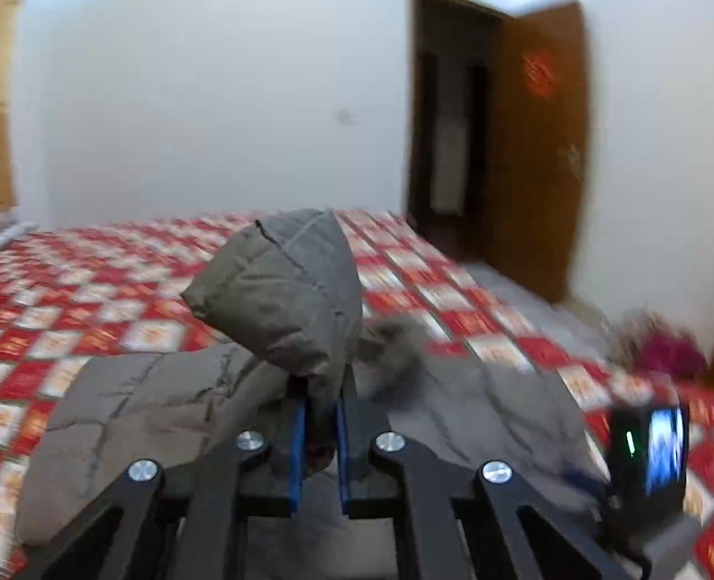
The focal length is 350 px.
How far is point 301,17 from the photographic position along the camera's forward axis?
1673 millimetres

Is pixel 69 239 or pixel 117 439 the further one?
pixel 69 239

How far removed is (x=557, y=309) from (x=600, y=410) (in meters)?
1.929

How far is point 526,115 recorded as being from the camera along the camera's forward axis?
6.622 ft

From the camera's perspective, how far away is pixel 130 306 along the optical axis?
504mm

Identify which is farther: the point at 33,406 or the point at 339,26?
the point at 339,26

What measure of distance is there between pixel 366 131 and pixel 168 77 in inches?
52.17

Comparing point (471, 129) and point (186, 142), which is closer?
point (186, 142)

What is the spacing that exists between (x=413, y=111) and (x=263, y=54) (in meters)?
1.057

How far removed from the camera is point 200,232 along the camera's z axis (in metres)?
0.971

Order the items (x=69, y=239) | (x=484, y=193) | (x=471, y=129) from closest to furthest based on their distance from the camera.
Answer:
(x=69, y=239) → (x=484, y=193) → (x=471, y=129)

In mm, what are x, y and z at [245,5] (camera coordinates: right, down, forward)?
(-636, -1787, 1539)

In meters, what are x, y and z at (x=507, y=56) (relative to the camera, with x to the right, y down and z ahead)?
(1.187, -1.730, 2.001)

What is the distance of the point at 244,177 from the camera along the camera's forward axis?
6.470ft

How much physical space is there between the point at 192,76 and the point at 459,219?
3.330 metres

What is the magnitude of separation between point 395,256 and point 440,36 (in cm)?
392.6

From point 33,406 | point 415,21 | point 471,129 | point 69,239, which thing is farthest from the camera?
point 471,129

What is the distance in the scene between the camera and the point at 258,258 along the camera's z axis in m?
0.090

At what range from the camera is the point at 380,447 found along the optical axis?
0.251 feet

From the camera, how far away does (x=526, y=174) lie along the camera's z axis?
215.4 centimetres

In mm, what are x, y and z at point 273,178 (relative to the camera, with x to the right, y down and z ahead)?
(-509, -696, 2029)

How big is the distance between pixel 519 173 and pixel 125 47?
281.2 centimetres

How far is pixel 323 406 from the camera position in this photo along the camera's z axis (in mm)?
96
